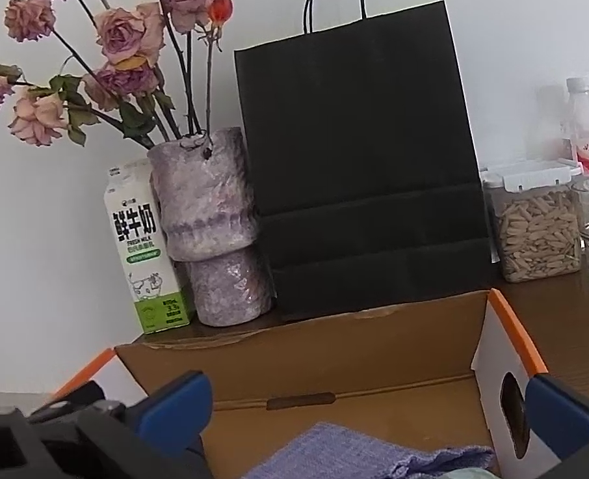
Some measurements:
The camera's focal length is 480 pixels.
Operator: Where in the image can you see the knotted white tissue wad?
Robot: There isn't a knotted white tissue wad in this view.
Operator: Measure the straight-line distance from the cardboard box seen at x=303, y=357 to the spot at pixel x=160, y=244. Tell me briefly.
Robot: Looks like 13.4 in.
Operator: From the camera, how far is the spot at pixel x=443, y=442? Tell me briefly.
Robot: Depth: 11.4 in.
